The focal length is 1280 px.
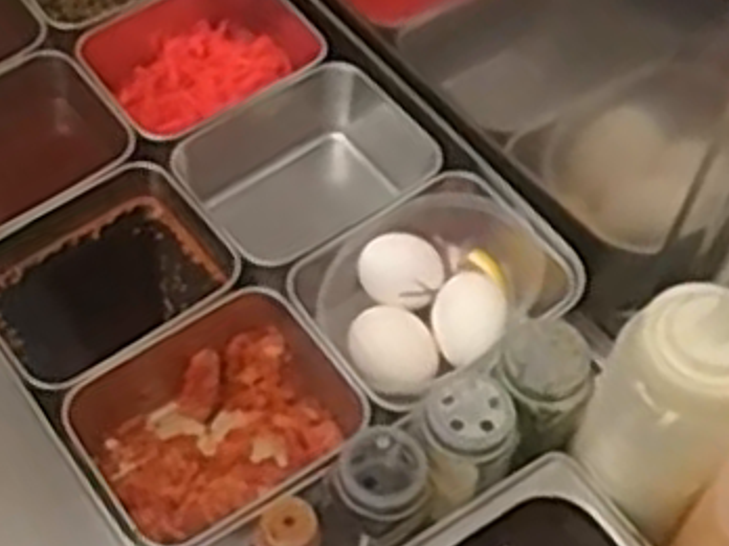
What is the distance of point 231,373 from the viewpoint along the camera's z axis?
2.252 feet

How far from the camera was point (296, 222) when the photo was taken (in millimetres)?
801

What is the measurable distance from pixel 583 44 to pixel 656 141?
11.4cm

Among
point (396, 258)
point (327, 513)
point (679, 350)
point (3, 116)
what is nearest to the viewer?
point (679, 350)

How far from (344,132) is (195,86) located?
9.7 cm

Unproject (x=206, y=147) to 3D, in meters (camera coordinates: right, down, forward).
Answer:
(-0.094, -0.075, 0.756)

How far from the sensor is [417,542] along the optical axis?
1.975ft

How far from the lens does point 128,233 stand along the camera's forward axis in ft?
2.379

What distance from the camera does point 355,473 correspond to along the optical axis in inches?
22.67

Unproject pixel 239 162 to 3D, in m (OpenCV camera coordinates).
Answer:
(-0.076, -0.068, 0.778)

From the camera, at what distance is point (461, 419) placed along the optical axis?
0.589 m

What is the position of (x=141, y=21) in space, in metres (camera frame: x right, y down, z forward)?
(-0.140, -0.158, 0.790)

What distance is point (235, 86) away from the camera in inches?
31.02

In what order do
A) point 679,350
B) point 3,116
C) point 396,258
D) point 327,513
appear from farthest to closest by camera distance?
point 3,116 → point 396,258 → point 327,513 → point 679,350

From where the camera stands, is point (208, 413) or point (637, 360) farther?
point (208, 413)

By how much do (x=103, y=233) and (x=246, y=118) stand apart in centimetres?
11.0

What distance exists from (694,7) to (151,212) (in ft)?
1.237

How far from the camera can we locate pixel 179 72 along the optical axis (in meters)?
0.810

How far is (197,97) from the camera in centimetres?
78.7

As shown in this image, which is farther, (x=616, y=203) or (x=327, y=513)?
(x=616, y=203)

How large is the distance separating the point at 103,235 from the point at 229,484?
0.541 ft

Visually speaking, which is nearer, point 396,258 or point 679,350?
point 679,350

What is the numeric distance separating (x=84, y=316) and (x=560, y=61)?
1.144 ft
